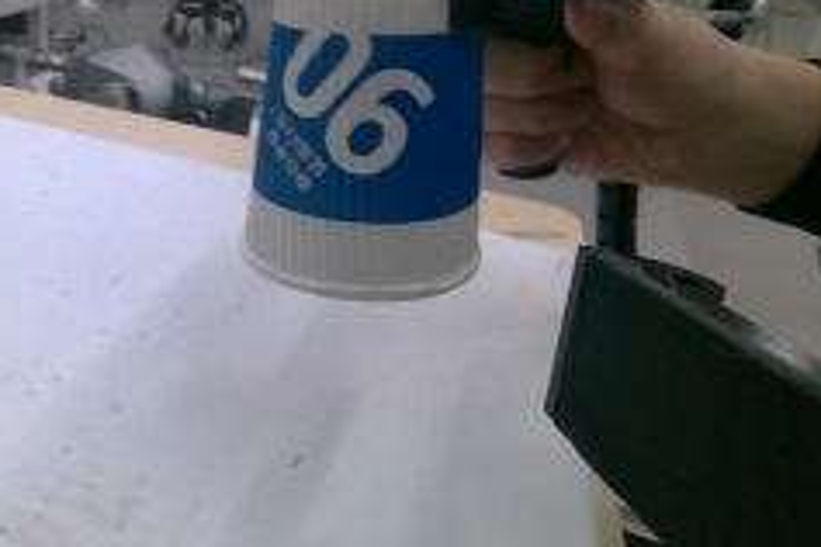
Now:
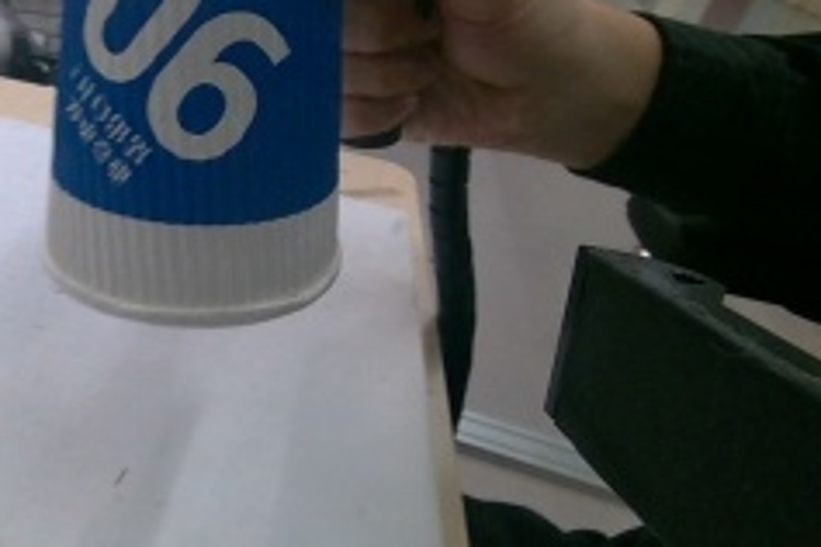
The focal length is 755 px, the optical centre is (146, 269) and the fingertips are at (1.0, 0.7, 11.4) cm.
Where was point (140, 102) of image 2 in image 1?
[321, 132]
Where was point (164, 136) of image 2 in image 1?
[337, 157]
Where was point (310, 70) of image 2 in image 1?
[451, 112]
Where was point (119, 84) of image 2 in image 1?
[306, 119]
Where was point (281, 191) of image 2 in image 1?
[425, 200]
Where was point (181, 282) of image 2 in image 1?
[345, 264]
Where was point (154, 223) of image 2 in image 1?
[326, 219]
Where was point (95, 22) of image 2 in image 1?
[291, 75]
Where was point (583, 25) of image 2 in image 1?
[741, 74]
